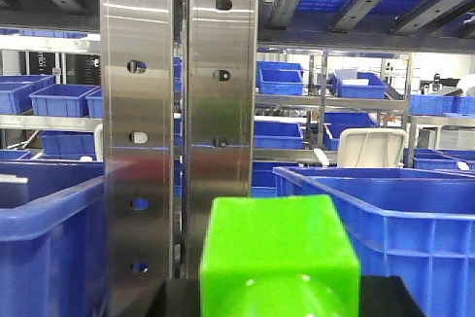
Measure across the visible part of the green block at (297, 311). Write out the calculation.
Physical span ≈ 3.0 cm
Edges: (201, 314), (359, 310)
Span in the image = sqrt((359 - 201)^2 + (314 - 310)^2) = 158 px
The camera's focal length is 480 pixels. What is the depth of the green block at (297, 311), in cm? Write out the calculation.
Depth = focal length * physical span / span in the image = 480 * 3.0 / 158 = 9.1 cm
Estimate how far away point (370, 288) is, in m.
0.101
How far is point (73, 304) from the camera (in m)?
0.349
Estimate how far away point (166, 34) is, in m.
0.300
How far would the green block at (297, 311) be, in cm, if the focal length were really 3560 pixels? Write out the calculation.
Depth = focal length * physical span / span in the image = 3560 * 3.0 / 158 = 67.6 cm
